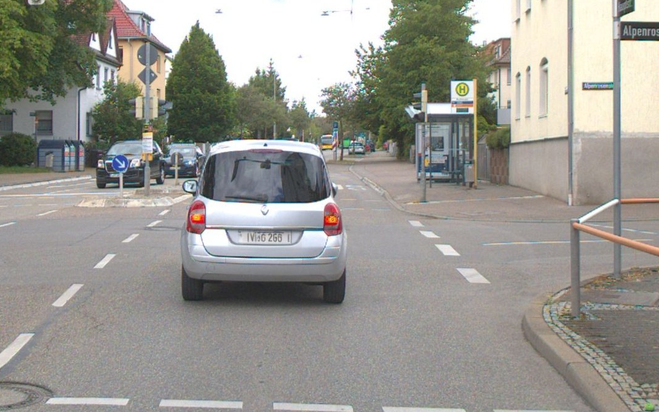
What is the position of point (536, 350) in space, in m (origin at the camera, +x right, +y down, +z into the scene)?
(1.62, 1.08, 8.05)

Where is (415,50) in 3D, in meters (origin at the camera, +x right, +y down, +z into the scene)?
(5.90, -10.16, 68.17)

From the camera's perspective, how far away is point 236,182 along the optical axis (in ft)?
35.9

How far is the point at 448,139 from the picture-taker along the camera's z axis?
3815cm

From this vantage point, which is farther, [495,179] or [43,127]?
[43,127]

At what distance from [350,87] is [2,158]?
93.2ft

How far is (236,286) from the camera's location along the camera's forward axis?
30.4ft

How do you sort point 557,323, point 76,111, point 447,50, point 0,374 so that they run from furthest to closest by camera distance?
point 447,50 > point 76,111 > point 557,323 > point 0,374

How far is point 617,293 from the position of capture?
10620 mm

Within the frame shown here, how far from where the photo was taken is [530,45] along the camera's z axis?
30.8 m

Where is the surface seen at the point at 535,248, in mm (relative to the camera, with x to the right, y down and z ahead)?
(3273, 634, 16212)

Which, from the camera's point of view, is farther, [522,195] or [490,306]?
[522,195]

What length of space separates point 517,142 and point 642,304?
24312mm

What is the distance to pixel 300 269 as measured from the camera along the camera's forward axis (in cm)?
916

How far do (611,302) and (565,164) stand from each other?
16128mm

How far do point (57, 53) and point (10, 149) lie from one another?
6.33m

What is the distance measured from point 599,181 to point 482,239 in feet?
23.5

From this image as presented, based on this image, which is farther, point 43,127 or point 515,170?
point 43,127

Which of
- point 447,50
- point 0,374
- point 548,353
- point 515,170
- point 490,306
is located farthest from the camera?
point 447,50

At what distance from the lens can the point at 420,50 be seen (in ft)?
220

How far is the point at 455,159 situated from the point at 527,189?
6635 millimetres

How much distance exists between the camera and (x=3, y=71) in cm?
4378

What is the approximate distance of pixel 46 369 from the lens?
6.85m
